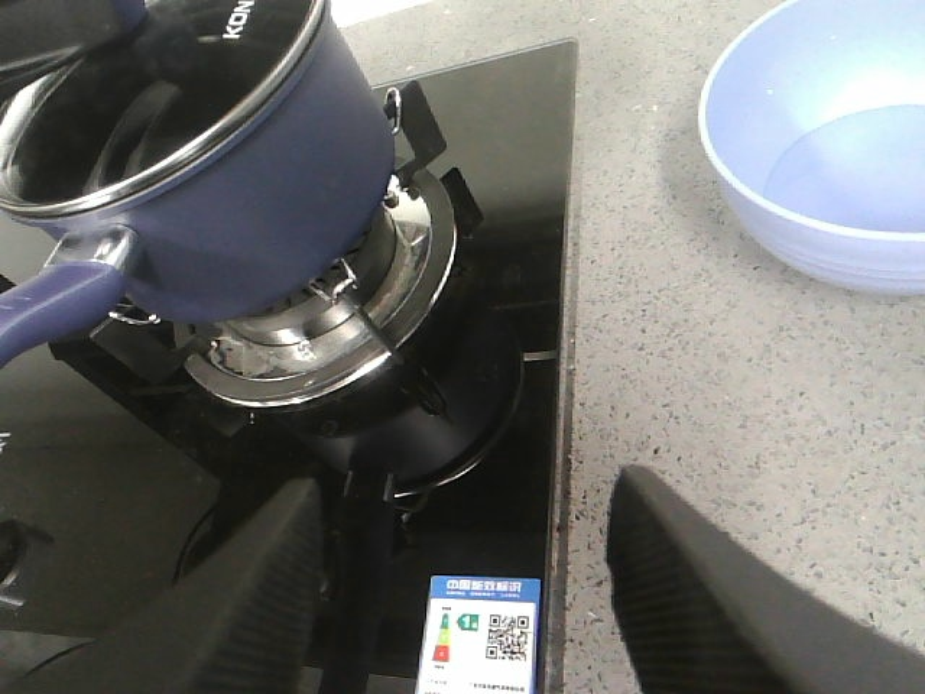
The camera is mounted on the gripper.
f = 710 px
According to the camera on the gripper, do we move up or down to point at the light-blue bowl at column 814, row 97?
up
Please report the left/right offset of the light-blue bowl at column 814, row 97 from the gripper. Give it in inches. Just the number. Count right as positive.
6.3
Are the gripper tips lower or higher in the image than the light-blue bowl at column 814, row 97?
lower
